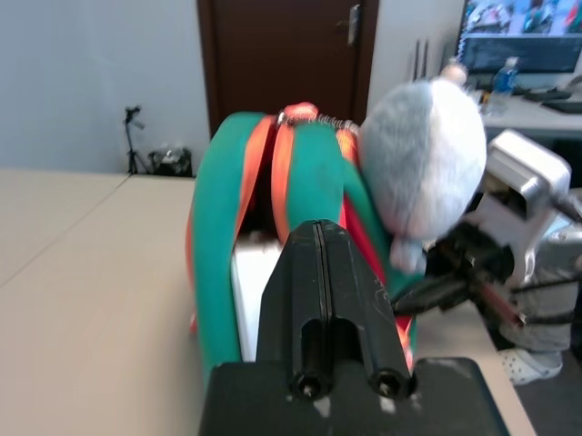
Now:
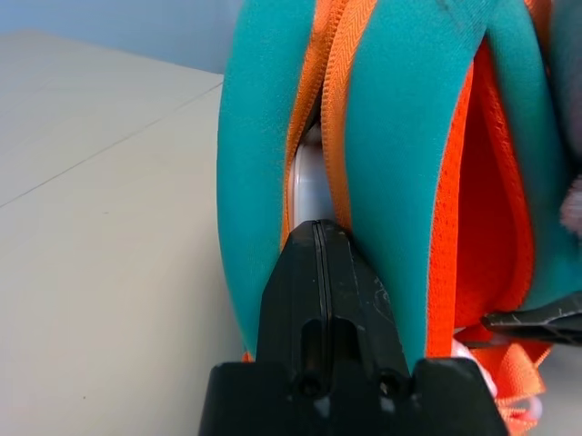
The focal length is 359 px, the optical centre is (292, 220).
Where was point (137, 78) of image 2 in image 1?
[48, 186]
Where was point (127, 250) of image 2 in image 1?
[95, 344]
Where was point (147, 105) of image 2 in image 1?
[68, 211]
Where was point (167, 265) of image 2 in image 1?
[136, 347]
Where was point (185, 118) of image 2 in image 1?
[110, 217]
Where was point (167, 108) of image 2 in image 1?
[89, 211]
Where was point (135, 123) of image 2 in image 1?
[62, 229]
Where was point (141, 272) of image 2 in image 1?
[114, 359]
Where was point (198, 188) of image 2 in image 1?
[142, 277]
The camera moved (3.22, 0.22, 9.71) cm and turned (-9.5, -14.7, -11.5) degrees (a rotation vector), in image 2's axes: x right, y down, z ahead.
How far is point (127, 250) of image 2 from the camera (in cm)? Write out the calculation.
Match in image 1: (95, 344)
Lens distortion: small
With the camera's turn undone = (95, 344) rotated by (9.5, 14.7, 11.5) degrees = (194, 244)
Disparity in x = 194 - 127 = 67 px
Pixels from centre = 194 - 292 = -98 px
Depth = (focal length * move right - pixels from centre * move ahead) / disparity = (359 * 3.22 - (-98) * 9.71) / 67 = (1155.98 - (-951.58)) / 67 = 2107.56 / 67 = 31.5 cm
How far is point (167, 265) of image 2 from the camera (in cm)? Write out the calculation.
Match in image 1: (136, 347)
Lens distortion: small
With the camera's turn undone = (136, 347) rotated by (9.5, 14.7, 11.5) degrees = (226, 255)
Disparity in x = 226 - 167 = 59 px
Pixels from centre = 226 - 292 = -66 px
Depth = (focal length * move right - pixels from centre * move ahead) / disparity = (359 * 3.22 - (-66) * 9.71) / 59 = (1155.98 - (-640.86)) / 59 = 1796.84 / 59 = 30.5 cm
